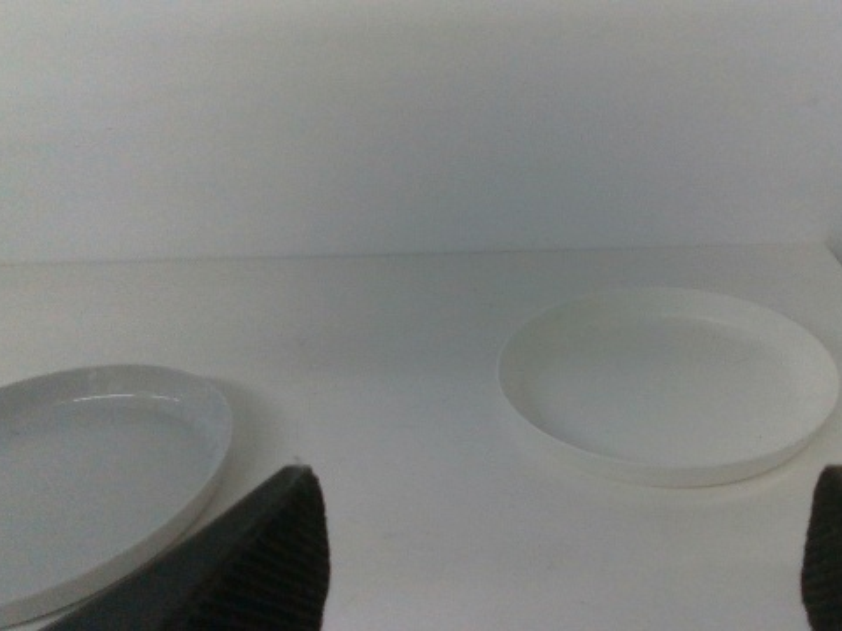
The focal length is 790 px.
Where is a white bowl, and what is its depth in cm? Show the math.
Pixel: (669, 382)
Edges: (500, 388), (839, 388)
Size in the image = 839 - 500 = 339 px
Physical size ≈ 18.4 cm
Depth = focal length * physical size / size in the image = 790 * 18.4 / 339 = 42.9 cm
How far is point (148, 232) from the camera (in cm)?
65.7
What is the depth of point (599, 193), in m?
0.627
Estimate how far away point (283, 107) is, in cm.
60.2
